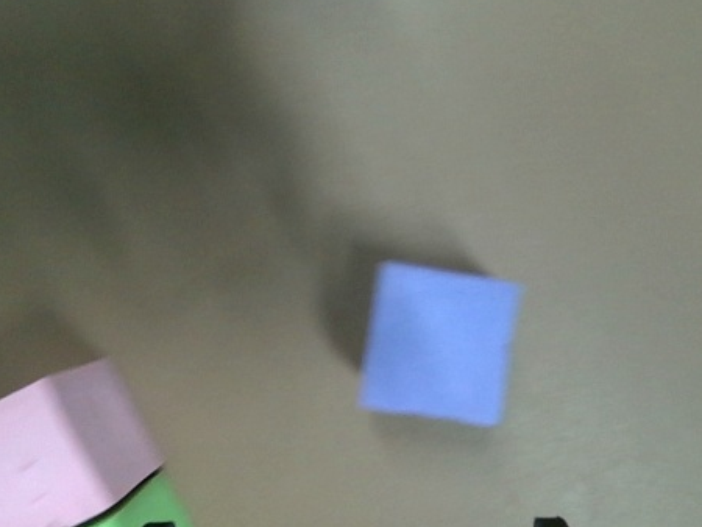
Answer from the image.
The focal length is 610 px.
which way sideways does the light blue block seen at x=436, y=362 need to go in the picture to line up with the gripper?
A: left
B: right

A

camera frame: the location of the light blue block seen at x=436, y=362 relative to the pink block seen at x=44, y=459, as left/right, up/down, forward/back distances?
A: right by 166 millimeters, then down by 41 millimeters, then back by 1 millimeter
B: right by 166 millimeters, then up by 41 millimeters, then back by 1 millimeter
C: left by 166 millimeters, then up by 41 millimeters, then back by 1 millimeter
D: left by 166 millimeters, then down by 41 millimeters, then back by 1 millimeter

B

